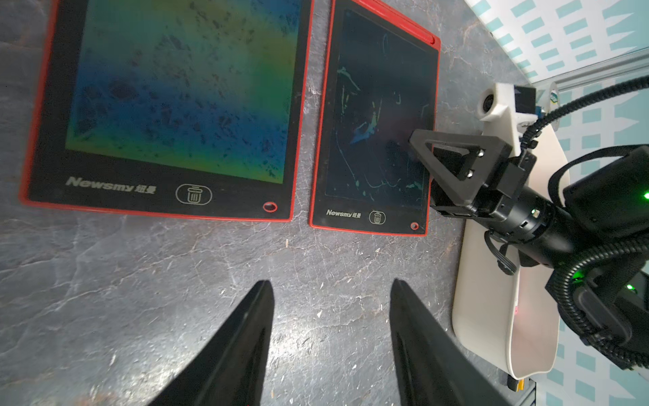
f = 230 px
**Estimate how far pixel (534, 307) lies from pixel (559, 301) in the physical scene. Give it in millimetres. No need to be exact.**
They're about 315 millimeters apart.

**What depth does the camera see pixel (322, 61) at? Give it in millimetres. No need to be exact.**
229 millimeters from the camera.

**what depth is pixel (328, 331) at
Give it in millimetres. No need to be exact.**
Maybe 211 millimeters.

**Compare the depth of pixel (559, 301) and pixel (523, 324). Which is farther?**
Pixel (523, 324), by depth.

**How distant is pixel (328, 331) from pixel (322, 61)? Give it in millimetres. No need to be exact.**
Straight line: 245 millimeters.

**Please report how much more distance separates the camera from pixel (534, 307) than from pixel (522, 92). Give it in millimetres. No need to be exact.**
The gap is 217 millimeters.

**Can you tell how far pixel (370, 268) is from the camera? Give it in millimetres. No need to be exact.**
Roughly 246 millimeters.

